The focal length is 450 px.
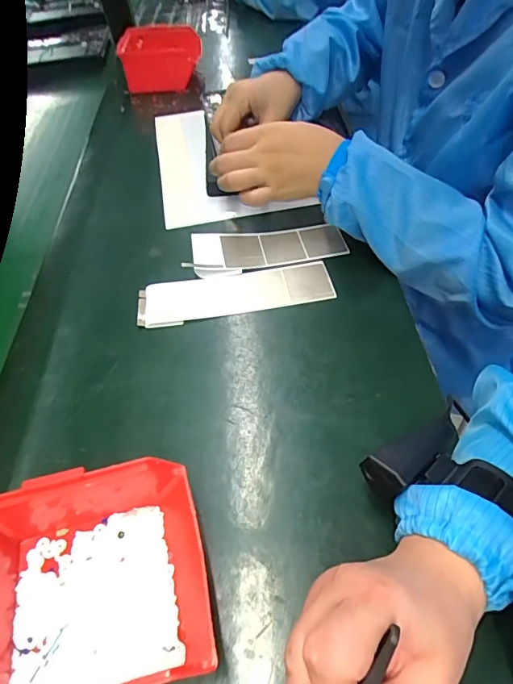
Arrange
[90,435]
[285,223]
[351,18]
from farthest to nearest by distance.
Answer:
[351,18]
[285,223]
[90,435]

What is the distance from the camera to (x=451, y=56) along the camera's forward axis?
441 mm

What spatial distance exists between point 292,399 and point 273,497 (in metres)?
0.09

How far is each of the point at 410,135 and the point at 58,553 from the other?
0.57m

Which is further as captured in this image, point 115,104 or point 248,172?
point 115,104

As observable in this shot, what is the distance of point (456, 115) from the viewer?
1.481ft

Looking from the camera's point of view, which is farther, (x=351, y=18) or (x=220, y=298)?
(x=351, y=18)

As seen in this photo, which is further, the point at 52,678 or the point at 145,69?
the point at 145,69

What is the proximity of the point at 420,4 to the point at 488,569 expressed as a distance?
1.830ft

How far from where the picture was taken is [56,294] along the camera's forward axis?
48.0cm

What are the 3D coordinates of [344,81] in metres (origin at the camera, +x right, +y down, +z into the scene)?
(0.117, -0.348, 0.602)

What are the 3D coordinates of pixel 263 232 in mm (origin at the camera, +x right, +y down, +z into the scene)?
(8, -126, 517)

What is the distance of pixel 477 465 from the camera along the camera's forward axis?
0.28 m

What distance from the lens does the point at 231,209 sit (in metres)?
0.55

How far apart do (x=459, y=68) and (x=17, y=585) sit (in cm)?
57.7

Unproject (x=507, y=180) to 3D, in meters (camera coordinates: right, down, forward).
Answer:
(0.221, -0.142, 0.395)

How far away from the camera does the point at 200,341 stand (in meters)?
0.43

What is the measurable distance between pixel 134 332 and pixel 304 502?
0.749 ft

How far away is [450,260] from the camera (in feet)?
1.38

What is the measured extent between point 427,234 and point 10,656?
448 mm

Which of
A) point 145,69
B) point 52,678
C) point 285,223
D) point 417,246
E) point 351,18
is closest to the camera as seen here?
point 52,678

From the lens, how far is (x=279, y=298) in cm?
45.8

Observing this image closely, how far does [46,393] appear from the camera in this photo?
395 mm
